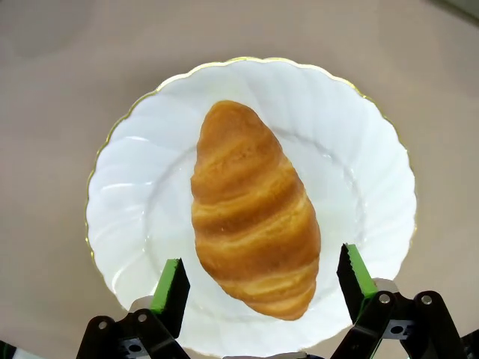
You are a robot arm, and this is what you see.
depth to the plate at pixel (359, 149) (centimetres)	15
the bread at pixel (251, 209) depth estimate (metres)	0.12
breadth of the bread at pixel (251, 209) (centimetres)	6
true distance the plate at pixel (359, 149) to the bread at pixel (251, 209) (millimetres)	76
